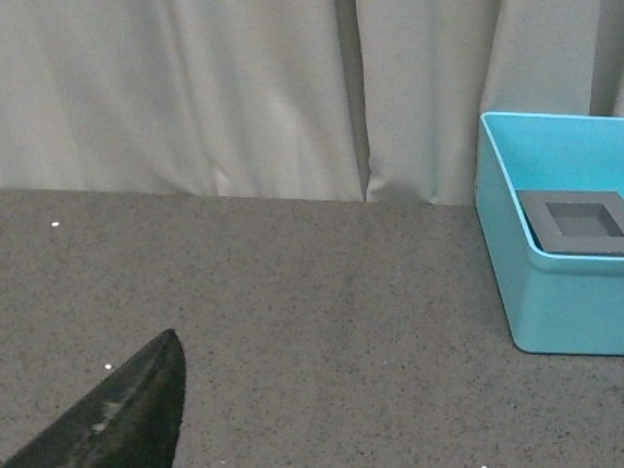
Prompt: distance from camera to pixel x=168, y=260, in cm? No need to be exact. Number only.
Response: 57

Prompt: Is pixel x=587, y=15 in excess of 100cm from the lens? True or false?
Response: False.

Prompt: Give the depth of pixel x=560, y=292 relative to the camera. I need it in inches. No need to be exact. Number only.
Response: 16

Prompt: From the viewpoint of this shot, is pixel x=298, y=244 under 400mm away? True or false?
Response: False.

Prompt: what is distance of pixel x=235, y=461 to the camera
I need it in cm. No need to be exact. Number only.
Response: 38

